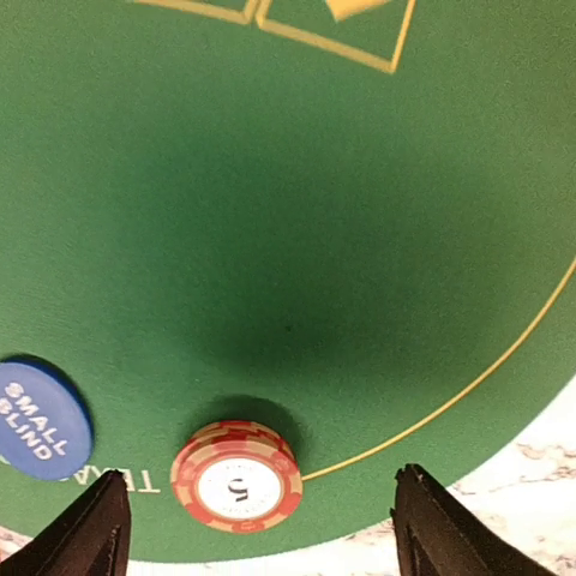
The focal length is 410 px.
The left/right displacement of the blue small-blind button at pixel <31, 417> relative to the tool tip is 8.1 cm to the left.
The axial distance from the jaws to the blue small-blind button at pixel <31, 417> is 3.1 cm.
